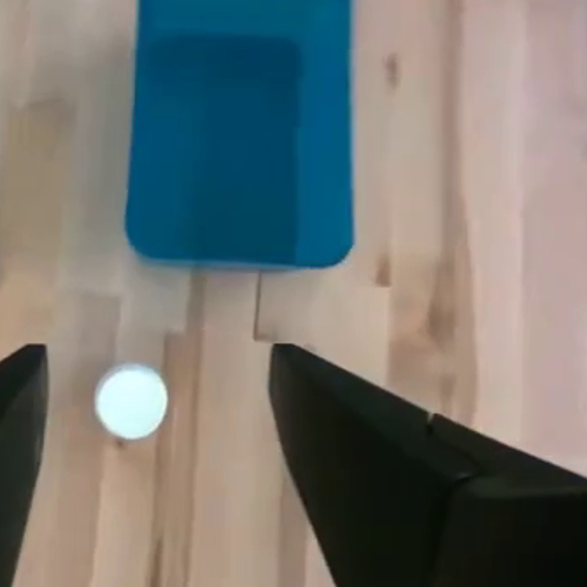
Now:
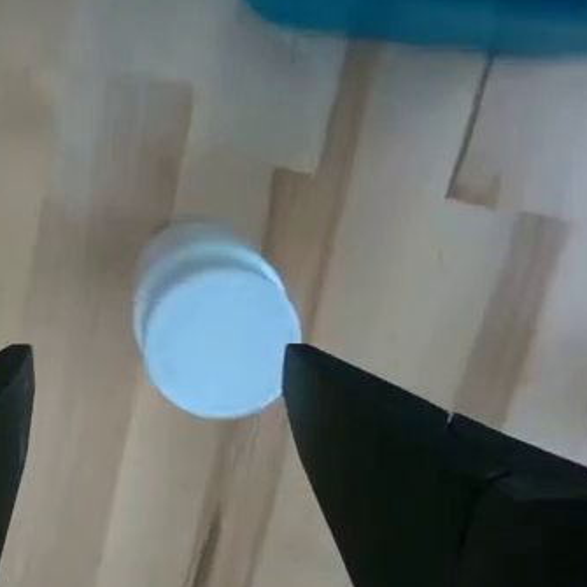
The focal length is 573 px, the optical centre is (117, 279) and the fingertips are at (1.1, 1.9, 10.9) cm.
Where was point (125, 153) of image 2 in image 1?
[88, 331]
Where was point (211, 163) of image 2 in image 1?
[133, 332]
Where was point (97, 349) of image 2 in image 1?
[80, 436]
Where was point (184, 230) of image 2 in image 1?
[121, 366]
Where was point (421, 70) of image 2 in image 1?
[228, 281]
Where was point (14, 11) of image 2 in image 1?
[30, 265]
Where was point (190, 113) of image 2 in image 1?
[119, 309]
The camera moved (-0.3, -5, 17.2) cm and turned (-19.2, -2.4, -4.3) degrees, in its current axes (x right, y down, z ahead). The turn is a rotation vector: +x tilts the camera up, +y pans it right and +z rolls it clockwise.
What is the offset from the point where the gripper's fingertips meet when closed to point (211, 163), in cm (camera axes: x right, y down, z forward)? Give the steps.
Same point in image 1: (133, 332)
Lens distortion: small
Without the rotation = (133, 332) rotated by (19.2, 2.4, 4.3) degrees = (161, 139)
Shift in x = 161 - 211 = -50 px
Pixels from centre = 161 - 117 = 44 px
Depth = (focal length * move right - pixels from centre * move ahead) / shift = (573 * (-0.3) - 44 * 17.2) / (-50) = (-171.9 - 756.8) / (-50) = -928.7 / (-50) = 18.6 cm
Right of the camera = (x - centre x) * depth / focal length = (211 - 117) * 18.6 / 573 = 3.1 cm
Down from the camera = (y - centre y) * depth / focal length = (163 - 279) * 18.6 / 573 = -3.8 cm
Offset = (right, down, depth) - fingertips = (3.1, -3.8, 18.6) - (1.1, 1.9, 10.9) = (2.0, -5.7, 7.7) cm
Between the fingers? no
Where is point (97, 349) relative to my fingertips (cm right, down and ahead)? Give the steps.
Same point in image 1: (80, 436)
Lens distortion: small
Without the rotation = (80, 436) rotated by (19.2, 2.4, 4.3) degrees = (101, 238)
Shift in y = 238 - 349 = -111 px
Pixels from centre = 238 - 279 = -41 px
Depth = (focal length * move down - pixels from centre * move ahead) / shift = (573 * (-5) - (-41) * 17.2) / (-111) = (-2865 - (-705.2)) / (-111) = -2159.8 / (-111) = 19.5 cm
Right of the camera = (x - centre x) * depth / focal length = (97 - 117) * 19.5 / 573 = -0.7 cm
Down from the camera = (y - centre y) * depth / focal length = (349 - 279) * 19.5 / 573 = 2.4 cm
Offset = (right, down, depth) - fingertips = (-0.7, 2.4, 19.5) - (1.1, 1.9, 10.9) = (-1.8, 0.5, 8.6) cm
Between the fingers? no
